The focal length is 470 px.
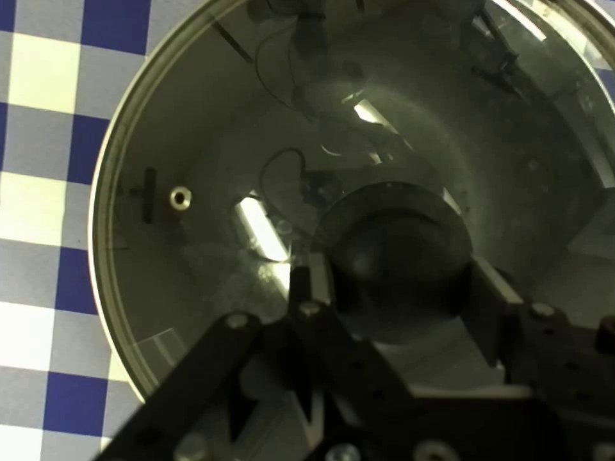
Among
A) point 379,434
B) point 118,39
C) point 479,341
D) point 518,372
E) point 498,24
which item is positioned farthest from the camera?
point 118,39

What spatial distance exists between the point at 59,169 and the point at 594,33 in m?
0.301

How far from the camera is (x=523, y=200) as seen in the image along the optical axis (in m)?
0.206

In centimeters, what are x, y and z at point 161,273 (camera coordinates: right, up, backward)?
(-6.6, -1.9, -21.3)

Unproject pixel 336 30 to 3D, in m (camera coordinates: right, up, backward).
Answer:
(0.012, 0.082, -0.194)

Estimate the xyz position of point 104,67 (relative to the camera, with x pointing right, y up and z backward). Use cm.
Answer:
(-12.8, 10.3, -29.7)

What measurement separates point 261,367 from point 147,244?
118 mm

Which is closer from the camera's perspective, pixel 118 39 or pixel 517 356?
pixel 517 356

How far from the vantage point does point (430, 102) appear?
205mm

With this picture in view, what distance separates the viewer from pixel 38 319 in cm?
31.6

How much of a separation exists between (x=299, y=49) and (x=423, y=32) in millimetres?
51

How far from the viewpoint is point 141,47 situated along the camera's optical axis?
297 millimetres

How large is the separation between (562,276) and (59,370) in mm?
314

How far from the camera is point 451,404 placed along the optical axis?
9.4 centimetres

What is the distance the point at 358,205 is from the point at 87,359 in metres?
0.251

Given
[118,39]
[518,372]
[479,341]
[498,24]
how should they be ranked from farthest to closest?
1. [118,39]
2. [498,24]
3. [479,341]
4. [518,372]

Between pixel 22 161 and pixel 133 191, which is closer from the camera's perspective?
pixel 133 191

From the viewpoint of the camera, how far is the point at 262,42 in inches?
7.71

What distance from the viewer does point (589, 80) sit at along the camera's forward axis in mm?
192

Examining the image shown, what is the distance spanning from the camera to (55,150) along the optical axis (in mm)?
302

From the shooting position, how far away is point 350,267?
0.153 metres

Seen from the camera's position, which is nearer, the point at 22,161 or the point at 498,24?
the point at 498,24

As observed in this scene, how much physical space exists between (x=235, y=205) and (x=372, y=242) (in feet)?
0.264
